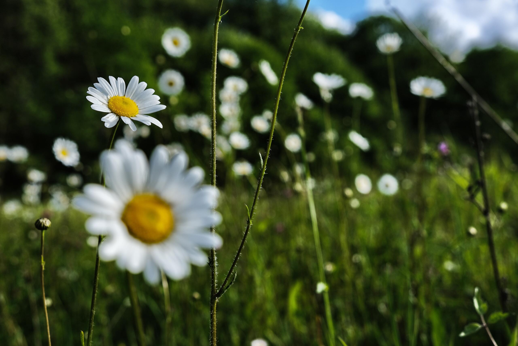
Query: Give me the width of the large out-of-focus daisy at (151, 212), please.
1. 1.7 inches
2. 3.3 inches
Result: 1
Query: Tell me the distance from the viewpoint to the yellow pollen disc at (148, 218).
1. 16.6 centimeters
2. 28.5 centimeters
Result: 1
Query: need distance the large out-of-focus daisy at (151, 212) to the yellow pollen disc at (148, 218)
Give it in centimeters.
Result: 0.4 centimeters
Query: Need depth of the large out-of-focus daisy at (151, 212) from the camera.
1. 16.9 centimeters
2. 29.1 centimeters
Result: 1
